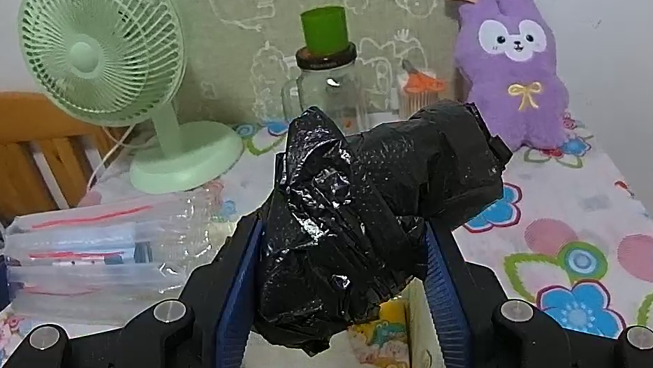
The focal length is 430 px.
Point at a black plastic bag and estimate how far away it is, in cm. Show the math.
Position in the image: (347, 213)
Edges: (287, 142), (423, 275)
Size in pixels = sqrt((423 - 287)^2 + (275 - 142)^2) = 190 px
Physical size ≈ 5.0 cm
Distance from the camera = focal length * physical size / size in pixels = 430 * 5.0 / 190 = 11.3 cm
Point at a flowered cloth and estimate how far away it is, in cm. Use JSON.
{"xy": [568, 241], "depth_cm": 35.6}
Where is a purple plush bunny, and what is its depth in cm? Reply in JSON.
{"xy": [503, 46], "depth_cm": 49.9}
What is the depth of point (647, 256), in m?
0.312
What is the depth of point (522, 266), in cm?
34.2
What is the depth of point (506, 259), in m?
0.353
